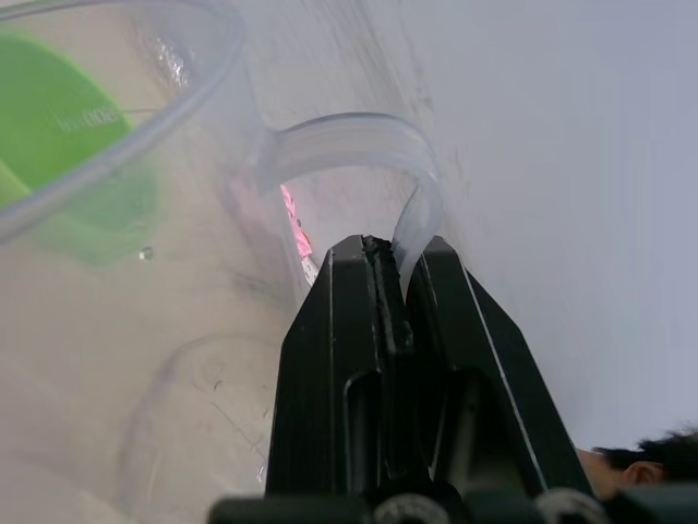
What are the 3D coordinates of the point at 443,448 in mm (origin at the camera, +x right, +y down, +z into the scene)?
(15, 30, 66)

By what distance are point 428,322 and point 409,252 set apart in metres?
0.013

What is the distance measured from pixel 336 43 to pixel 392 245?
1.751ft

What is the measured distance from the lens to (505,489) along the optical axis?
63mm

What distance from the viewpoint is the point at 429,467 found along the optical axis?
0.225 ft

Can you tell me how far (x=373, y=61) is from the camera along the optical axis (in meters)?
0.556

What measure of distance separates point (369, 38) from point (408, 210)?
54.2cm

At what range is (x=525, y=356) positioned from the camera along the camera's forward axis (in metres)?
0.063

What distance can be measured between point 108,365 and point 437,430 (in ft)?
0.661

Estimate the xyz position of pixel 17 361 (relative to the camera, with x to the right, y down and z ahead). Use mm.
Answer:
(-149, 46, 188)

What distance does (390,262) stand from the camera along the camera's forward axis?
73mm

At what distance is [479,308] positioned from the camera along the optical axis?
6.5cm

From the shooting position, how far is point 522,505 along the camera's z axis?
0.185ft

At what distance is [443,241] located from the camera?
75mm

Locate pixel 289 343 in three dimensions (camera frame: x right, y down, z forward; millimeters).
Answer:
(-9, 13, 64)

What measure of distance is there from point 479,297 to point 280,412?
0.036m

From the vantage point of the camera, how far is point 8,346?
7.34 inches

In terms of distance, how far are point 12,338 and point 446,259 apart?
0.678 ft
